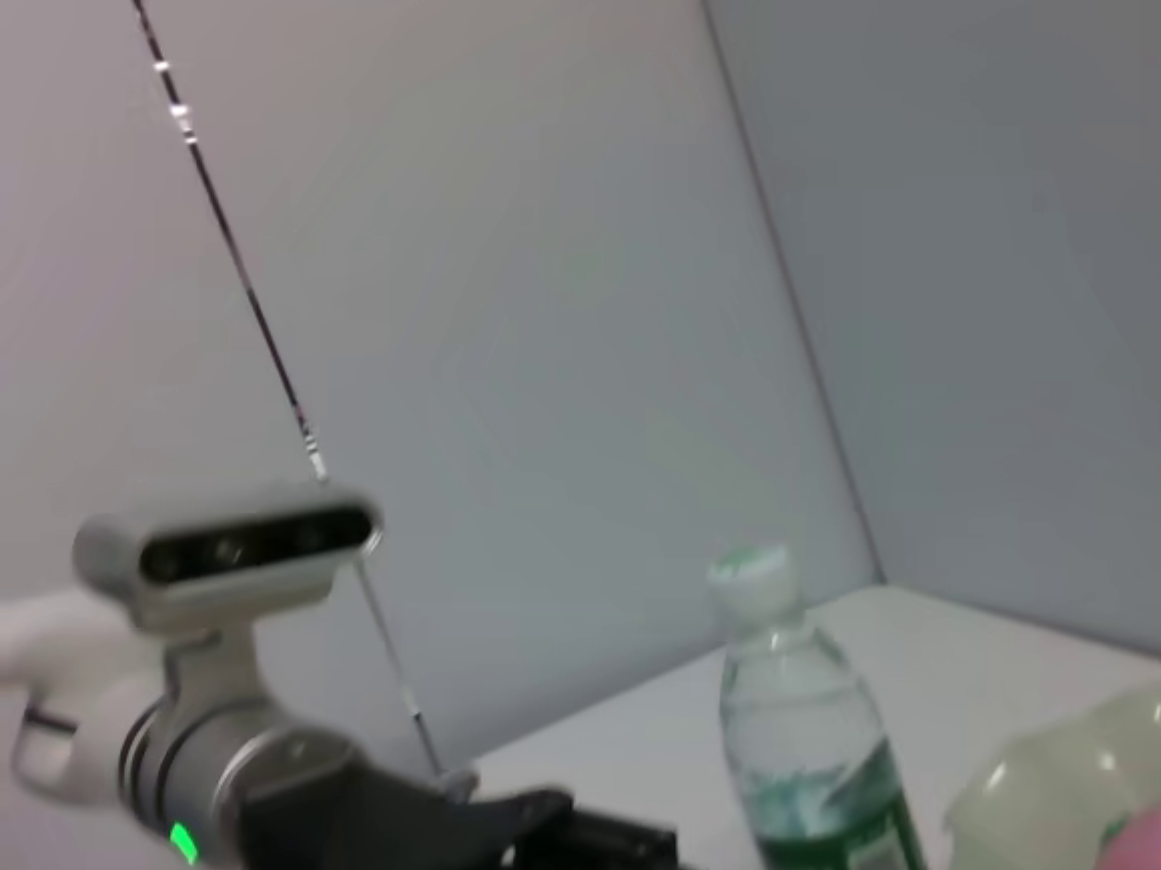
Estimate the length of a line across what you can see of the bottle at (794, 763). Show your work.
Real span ≈ 5.7 cm
Edges: (735, 784), (886, 732)
Span in the image = √((886 - 735)² + (784 - 732)²) = 160 px
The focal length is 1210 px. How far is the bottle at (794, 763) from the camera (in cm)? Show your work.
Depth = focal length × real span / span in the image = 1210 × 5.7 / 160 = 43.1 cm
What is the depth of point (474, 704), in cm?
83.2
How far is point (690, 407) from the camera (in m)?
0.86
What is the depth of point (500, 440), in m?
0.81
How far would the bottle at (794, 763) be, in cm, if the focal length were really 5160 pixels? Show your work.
Depth = focal length × real span / span in the image = 5160 × 5.7 / 160 = 183.8 cm
